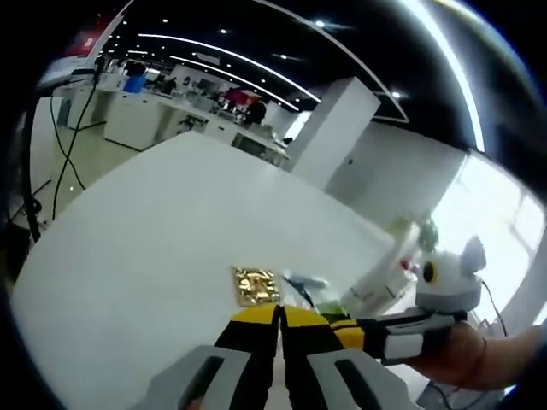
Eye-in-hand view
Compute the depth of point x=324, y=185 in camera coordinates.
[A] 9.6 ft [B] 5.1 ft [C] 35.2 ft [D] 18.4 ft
[A]

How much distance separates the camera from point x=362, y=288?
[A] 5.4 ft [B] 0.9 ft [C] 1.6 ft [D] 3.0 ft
[B]

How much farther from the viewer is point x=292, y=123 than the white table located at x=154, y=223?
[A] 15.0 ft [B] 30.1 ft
[A]

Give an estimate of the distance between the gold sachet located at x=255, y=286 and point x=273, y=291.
0.1 ft

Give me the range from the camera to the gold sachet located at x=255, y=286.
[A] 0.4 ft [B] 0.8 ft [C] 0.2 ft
[B]

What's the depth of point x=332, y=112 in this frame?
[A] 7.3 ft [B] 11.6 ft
[A]

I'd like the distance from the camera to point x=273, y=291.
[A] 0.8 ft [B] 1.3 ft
[A]

